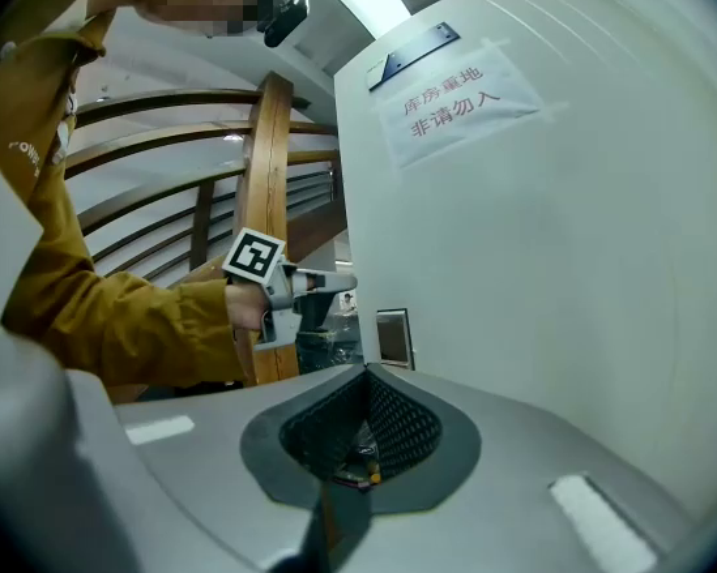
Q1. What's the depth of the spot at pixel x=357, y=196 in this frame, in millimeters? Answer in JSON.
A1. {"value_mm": 451}

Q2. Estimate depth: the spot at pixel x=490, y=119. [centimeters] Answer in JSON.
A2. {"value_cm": 23.3}

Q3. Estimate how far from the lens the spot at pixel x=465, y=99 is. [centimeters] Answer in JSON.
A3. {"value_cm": 25.3}

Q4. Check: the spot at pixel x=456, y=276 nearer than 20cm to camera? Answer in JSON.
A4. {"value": false}

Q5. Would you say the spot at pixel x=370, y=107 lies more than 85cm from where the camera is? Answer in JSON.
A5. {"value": false}

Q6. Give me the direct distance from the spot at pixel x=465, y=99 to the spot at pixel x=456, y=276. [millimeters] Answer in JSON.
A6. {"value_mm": 346}

